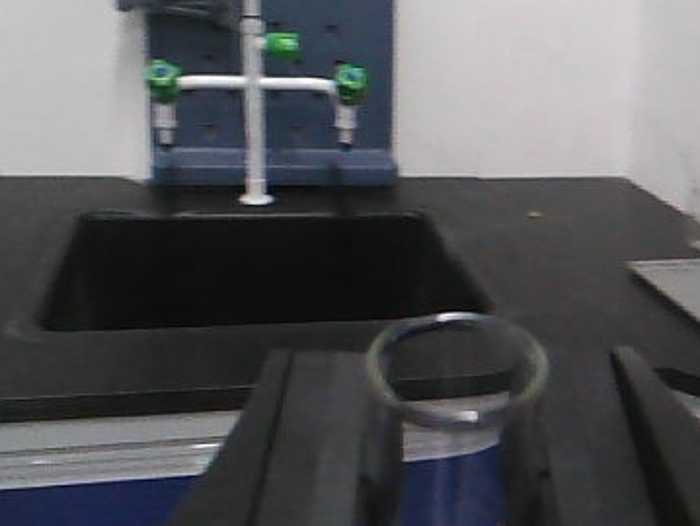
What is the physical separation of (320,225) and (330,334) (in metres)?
0.417

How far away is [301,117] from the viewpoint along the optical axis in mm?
1603

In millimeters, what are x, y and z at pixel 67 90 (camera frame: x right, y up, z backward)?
(-446, 276, -1569)

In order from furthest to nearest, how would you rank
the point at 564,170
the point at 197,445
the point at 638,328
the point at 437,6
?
the point at 564,170
the point at 437,6
the point at 638,328
the point at 197,445

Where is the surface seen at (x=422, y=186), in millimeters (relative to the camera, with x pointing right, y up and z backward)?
(122, 129, -1627)

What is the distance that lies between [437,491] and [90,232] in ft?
4.485

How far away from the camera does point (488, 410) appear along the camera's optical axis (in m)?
0.108

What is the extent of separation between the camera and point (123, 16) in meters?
1.541

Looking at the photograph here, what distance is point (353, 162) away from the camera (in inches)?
62.17

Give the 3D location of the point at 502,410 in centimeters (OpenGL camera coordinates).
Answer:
(1.7, -1.6, -10.7)

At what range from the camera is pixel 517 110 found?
5.490ft

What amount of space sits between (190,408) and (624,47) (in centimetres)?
108.2

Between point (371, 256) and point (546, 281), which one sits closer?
point (546, 281)

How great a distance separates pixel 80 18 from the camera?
1.534 metres

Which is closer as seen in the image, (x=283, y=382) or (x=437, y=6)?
(x=283, y=382)

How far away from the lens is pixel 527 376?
0.110 m

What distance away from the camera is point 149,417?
96.9 centimetres

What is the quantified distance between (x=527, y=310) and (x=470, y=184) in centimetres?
55.9

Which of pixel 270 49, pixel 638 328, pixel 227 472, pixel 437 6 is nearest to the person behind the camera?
pixel 227 472

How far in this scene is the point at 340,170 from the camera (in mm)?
1560

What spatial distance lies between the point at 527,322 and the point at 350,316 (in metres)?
0.472

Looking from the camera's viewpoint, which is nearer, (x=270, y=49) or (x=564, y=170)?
(x=270, y=49)

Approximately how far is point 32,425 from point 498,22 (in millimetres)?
1025
